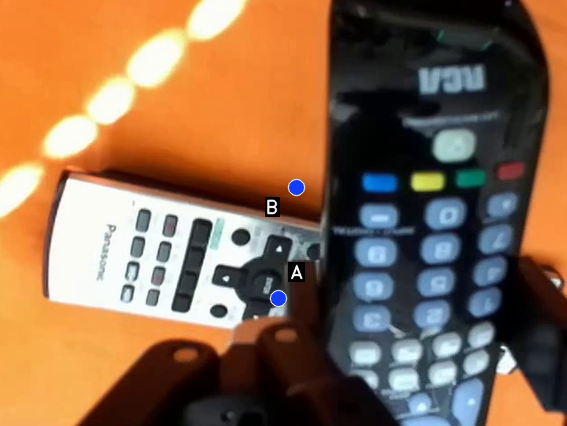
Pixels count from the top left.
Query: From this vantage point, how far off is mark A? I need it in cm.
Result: 24.4cm
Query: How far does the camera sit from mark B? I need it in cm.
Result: 23.4cm
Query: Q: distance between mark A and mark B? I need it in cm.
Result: 4.3cm
